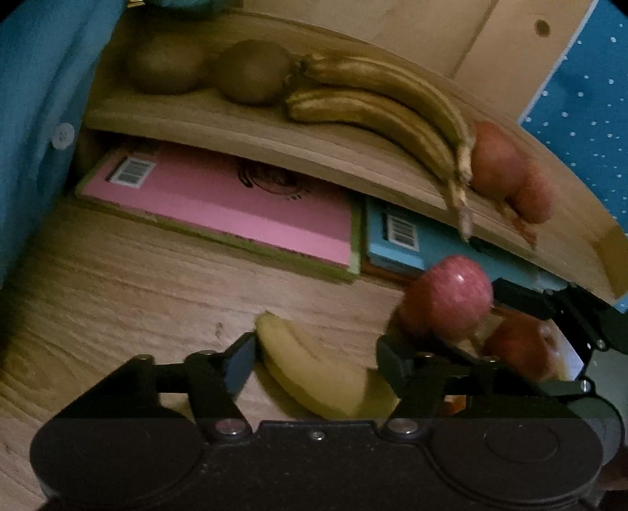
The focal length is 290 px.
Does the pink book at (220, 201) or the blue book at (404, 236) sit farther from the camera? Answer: The blue book
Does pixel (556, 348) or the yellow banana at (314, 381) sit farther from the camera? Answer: Pixel (556, 348)
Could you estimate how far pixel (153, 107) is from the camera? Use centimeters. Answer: Roughly 16.2cm
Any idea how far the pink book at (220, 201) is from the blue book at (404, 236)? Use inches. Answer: Roughly 5.6in
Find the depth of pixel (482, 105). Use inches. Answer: Roughly 8.5in
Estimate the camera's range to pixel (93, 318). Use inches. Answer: Roughly 5.4in
